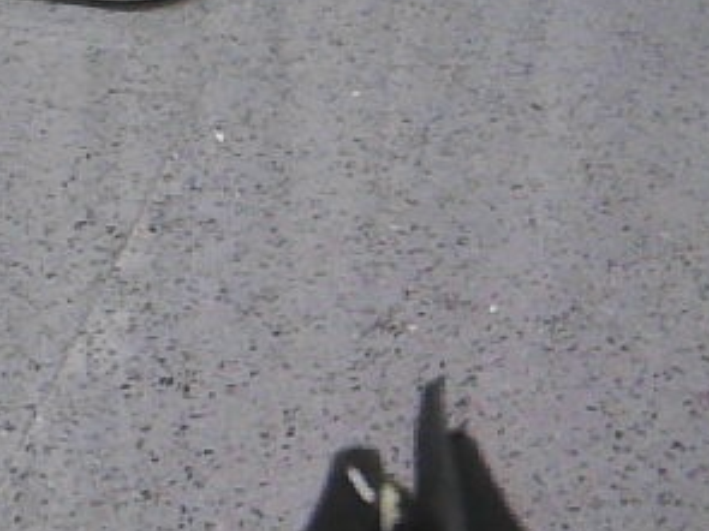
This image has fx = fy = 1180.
<question>When you look at this photo, can you tell me which of the two, the point at 551,330 or the point at 424,152, is positioned farther away from the camera that took it?
A: the point at 551,330 B: the point at 424,152</question>
<answer>B: the point at 424,152</answer>
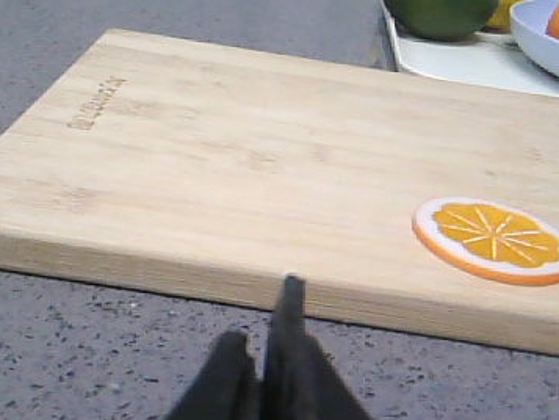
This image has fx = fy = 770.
<question>When you look at this photo, can you tell me which of the two, the point at 245,354 or the point at 497,279, is positioned farther away from the camera that took it?
A: the point at 245,354 B: the point at 497,279</question>
<answer>B: the point at 497,279</answer>
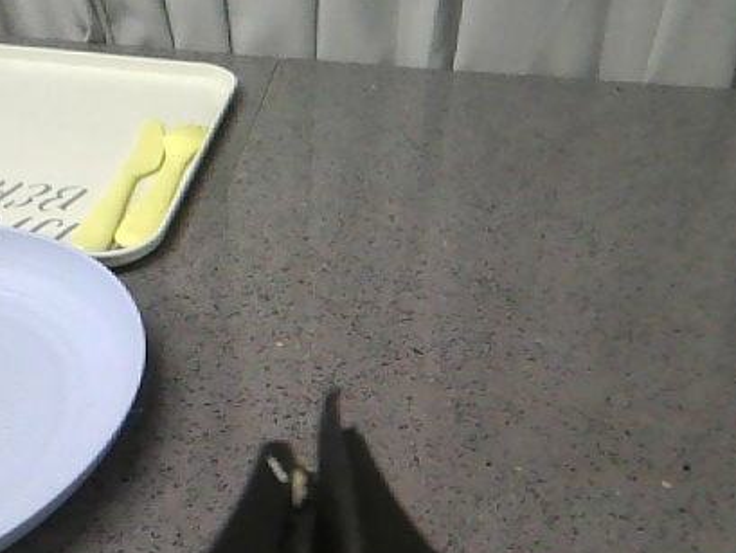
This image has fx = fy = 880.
<question>When you look at this photo, can you tell me which of the two, the point at 297,287 or the point at 229,89, is positioned farther away from the camera that took it?
A: the point at 229,89 B: the point at 297,287</question>
<answer>A: the point at 229,89</answer>
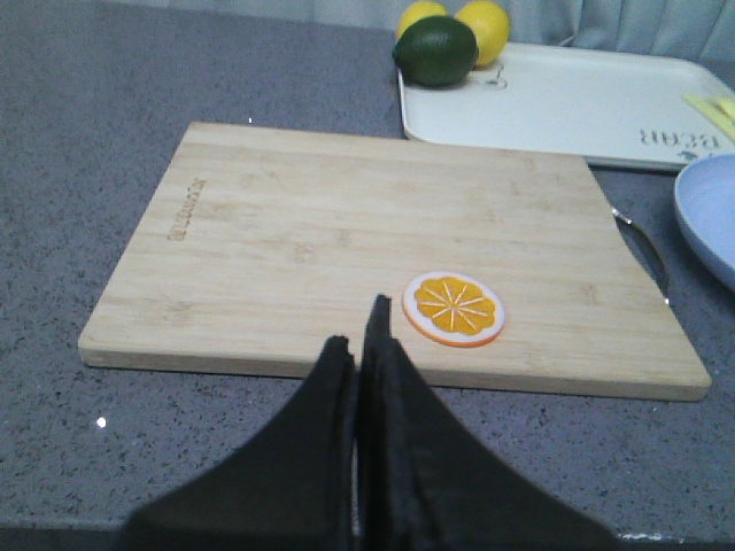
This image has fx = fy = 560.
<question>When you look at this photo, can you tell me which of the two, the point at 312,126 or the point at 39,193, is positioned farther away from the camera that took it?
A: the point at 312,126 B: the point at 39,193</question>
<answer>A: the point at 312,126</answer>
